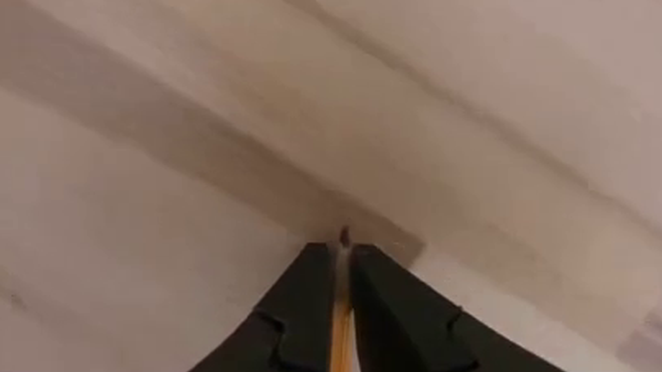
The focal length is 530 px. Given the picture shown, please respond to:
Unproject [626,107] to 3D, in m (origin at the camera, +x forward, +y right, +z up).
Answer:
(0.102, 0.055, 0.015)

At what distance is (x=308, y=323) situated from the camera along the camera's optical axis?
7.1 cm

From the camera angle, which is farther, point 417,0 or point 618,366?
point 618,366

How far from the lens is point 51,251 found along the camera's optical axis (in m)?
0.104

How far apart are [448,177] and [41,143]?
79 mm

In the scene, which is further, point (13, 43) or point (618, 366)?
point (618, 366)

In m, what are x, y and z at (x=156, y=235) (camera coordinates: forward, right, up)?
(0.104, -0.035, -0.010)

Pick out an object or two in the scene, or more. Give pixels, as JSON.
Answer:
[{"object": "thin orange pencil", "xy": [338, 367]}]

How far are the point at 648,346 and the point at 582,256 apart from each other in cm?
2.6

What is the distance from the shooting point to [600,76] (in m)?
0.101

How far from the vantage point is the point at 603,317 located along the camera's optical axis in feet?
0.374

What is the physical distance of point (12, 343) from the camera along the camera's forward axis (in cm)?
10.9

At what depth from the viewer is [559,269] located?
111 mm

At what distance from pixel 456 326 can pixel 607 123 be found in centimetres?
5.6

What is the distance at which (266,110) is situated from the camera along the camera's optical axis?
0.099 m

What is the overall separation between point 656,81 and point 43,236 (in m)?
0.122

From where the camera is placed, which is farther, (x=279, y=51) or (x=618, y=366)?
(x=618, y=366)

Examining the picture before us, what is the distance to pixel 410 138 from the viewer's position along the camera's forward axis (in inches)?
4.01
